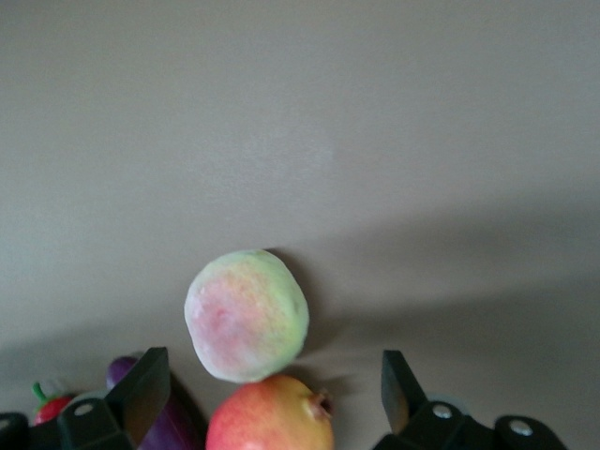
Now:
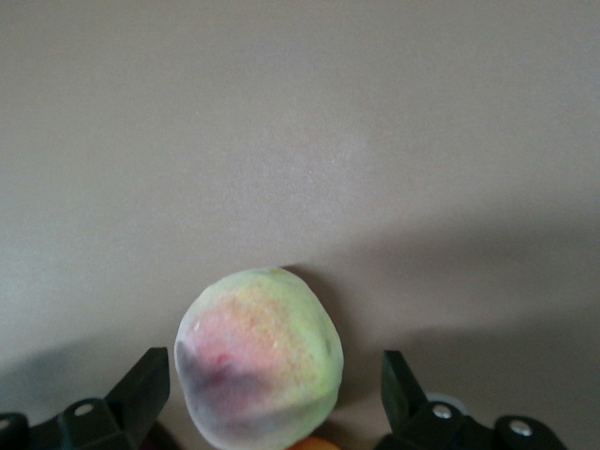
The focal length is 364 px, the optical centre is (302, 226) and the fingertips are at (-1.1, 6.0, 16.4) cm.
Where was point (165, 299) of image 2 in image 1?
[174, 271]
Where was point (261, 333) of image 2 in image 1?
[248, 296]
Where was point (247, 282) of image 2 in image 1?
[238, 260]
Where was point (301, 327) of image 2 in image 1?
[277, 293]
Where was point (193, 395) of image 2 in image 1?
[199, 338]
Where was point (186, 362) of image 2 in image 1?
[194, 316]
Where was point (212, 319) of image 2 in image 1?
[213, 285]
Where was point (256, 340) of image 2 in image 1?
[245, 301]
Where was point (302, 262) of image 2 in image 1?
[281, 245]
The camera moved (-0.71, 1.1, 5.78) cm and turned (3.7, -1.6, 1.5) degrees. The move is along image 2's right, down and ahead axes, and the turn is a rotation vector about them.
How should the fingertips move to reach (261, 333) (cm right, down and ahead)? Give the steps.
In image 1: (248, 296)
Lens distortion: small, but the parallax is too slight for a reliable depth
Estimated depth ≈ 14.5 cm
Right of the camera = (x - centre x) · depth / focal length = (261 - 302) · 14.5 / 364 = -1.6 cm
Down from the camera = (y - centre y) · depth / focal length = (333 - 226) · 14.5 / 364 = 4.3 cm
Offset = (right, down, depth) - fingertips = (-1.6, 4.3, 14.5) - (-1.1, 6.0, 16.4) = (-0.5, -1.7, -1.9) cm
Would the fingertips close on that exact spot? no
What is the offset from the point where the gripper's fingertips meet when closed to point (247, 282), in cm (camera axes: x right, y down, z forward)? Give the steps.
In image 1: (238, 260)
Lens distortion: small
With the camera's turn undone = (238, 260) rotated by (-3.7, 1.6, -1.5) degrees = (249, 285)
Parallax in y = 285 - 282 = 3 px, too small to triangulate
Estimated depth ≈ 15.9 cm
Right of the camera = (x - centre x) · depth / focal length = (247 - 302) · 15.9 / 364 = -2.4 cm
Down from the camera = (y - centre y) · depth / focal length = (282 - 226) · 15.9 / 364 = 2.4 cm
Offset = (right, down, depth) - fingertips = (-2.4, 2.4, 15.9) - (-1.1, 6.0, 16.4) = (-1.3, -3.6, -0.5) cm
Would the fingertips close on that exact spot? no
